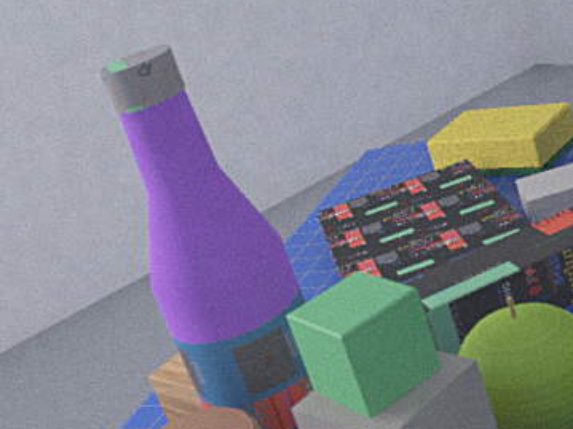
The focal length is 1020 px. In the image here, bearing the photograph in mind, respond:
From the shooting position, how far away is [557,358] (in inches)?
17.41

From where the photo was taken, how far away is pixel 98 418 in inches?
96.05

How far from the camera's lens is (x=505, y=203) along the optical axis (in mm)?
686

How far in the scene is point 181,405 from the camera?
0.54m

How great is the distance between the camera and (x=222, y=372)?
42.9cm

